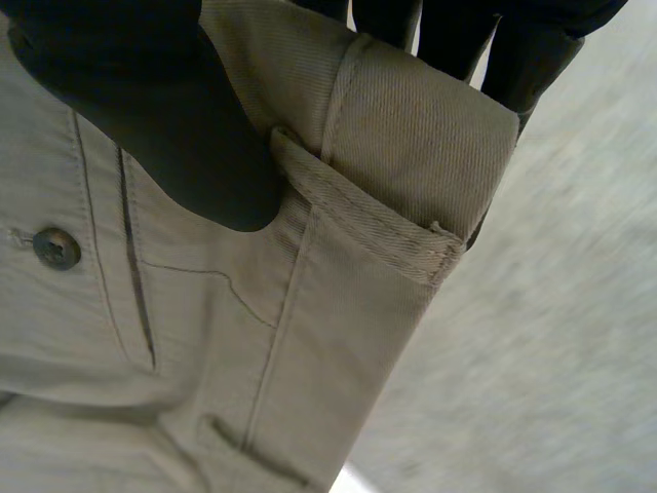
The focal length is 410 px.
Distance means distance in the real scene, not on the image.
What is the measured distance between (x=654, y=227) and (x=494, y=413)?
345 mm

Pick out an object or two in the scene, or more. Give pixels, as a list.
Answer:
- button (56, 248)

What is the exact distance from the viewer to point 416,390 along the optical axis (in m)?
0.666

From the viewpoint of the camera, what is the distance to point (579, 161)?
59.6 centimetres

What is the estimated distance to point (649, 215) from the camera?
1.801 feet

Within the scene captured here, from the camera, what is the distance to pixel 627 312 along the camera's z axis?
548 mm

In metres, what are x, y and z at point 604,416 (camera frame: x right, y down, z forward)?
(0.380, 0.236, 0.545)

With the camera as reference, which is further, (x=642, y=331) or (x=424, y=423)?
(x=424, y=423)

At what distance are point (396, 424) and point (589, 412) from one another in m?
0.283

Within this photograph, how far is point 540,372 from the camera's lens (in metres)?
0.587

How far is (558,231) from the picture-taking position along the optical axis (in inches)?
23.55

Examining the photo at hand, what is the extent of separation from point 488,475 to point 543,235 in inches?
14.55

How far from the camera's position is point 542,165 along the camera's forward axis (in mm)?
618

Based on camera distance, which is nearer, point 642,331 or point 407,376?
point 642,331

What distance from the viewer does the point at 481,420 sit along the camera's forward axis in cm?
61.5

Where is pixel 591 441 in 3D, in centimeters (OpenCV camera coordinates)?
(36.5, 27.1, 54.8)

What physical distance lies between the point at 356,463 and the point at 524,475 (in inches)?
10.42
